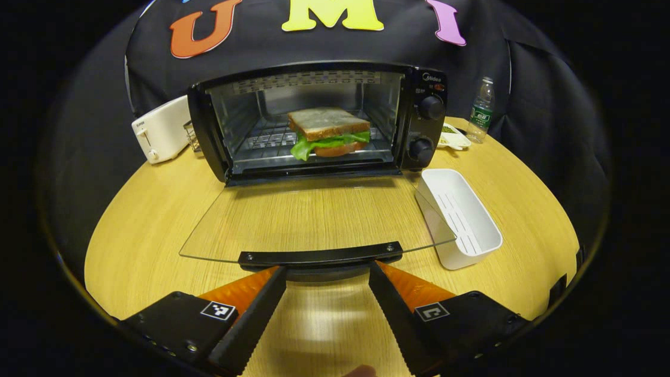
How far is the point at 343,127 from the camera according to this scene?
0.810 feet

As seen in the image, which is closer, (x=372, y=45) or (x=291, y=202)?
(x=291, y=202)

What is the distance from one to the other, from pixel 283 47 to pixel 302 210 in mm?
594

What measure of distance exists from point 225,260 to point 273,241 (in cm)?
6.6

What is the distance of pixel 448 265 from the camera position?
165mm

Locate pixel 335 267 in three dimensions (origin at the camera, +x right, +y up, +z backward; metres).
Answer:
(0.000, -0.076, -0.150)

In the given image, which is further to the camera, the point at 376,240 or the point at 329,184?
the point at 329,184

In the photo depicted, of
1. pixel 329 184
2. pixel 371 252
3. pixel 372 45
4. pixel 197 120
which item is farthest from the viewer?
pixel 372 45

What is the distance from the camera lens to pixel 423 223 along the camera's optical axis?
0.731 ft

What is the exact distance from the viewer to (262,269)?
0.480 feet

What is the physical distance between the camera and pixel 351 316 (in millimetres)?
142

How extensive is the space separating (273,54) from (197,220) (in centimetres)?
59.0

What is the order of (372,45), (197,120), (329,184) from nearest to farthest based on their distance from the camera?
(197,120)
(329,184)
(372,45)

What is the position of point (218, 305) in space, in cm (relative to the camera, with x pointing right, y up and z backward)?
(-5.7, -6.7, -6.5)

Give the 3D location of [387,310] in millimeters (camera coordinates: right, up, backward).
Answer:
(33, -87, -94)

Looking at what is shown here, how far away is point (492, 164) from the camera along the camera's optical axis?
332 mm

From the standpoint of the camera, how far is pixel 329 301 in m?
0.155

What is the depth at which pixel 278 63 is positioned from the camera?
0.476 m

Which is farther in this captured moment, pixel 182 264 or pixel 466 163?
pixel 466 163

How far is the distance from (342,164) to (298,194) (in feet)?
0.262

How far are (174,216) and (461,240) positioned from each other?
0.423 metres

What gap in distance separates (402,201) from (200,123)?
30.2 cm

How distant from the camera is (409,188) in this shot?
0.278 meters
